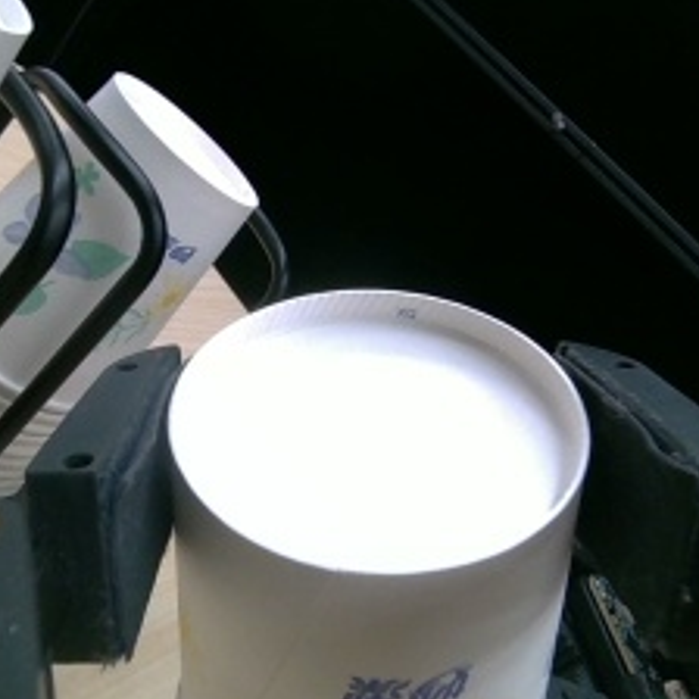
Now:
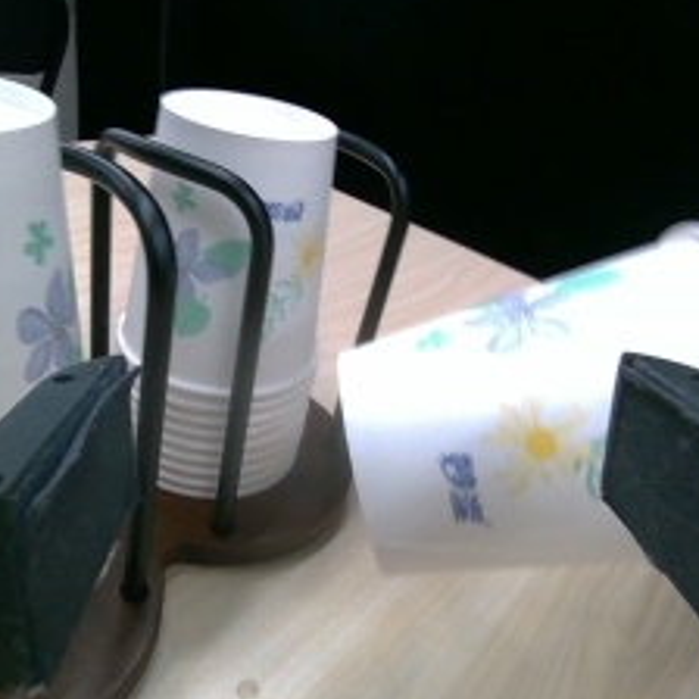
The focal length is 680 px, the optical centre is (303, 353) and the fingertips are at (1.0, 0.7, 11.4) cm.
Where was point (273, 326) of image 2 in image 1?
[103, 347]
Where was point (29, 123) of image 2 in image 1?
out of view
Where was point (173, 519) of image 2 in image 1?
out of view
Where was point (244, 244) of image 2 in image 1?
[124, 259]
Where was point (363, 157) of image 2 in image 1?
[263, 242]
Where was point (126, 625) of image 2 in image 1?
out of view
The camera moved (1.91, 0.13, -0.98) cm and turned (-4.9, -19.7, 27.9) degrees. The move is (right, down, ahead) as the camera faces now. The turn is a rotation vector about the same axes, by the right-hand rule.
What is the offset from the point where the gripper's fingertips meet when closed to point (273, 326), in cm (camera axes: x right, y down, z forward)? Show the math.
In image 1: (103, 347)
Lens distortion: small
Corrected for the turn = (103, 347) rotated by (4.9, 19.7, -27.9) degrees = (339, 328)
Parallax in x = 339 - 273 = 66 px
Pixels from centre = 339 - 303 = 36 px
Depth = (focal length * move right - pixels from centre * move ahead) / parallax = (680 * 1.91 - 36 * (-0.98)) / 66 = (1298.8 - (-35.28)) / 66 = 1334.08 / 66 = 20.2 cm
Right of the camera = (x - centre x) * depth / focal length = (273 - 303) * 20.2 / 680 = -0.9 cm
Down from the camera = (y - centre y) * depth / focal length = (326 - 353) * 20.2 / 680 = -0.8 cm
Offset = (right, down, depth) - fingertips = (-0.9, -0.8, 20.2) - (1.0, 0.7, 11.4) = (-1.9, -1.5, 8.8) cm
Between the fingers? no
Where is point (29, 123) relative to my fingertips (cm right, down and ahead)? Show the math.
In image 1: out of view, so can't triangulate
Depth ≈ 12.2 cm
Right of the camera = (x - centre x) * depth / focal length = (29 - 303) * 12.2 / 680 = -4.9 cm
Down from the camera = (y - centre y) * depth / focal length = (123 - 353) * 12.2 / 680 = -4.1 cm
Offset = (right, down, depth) - fingertips = (-4.9, -4.1, 12.2) - (1.0, 0.7, 11.4) = (-5.9, -4.8, 0.8) cm
Between the fingers? no
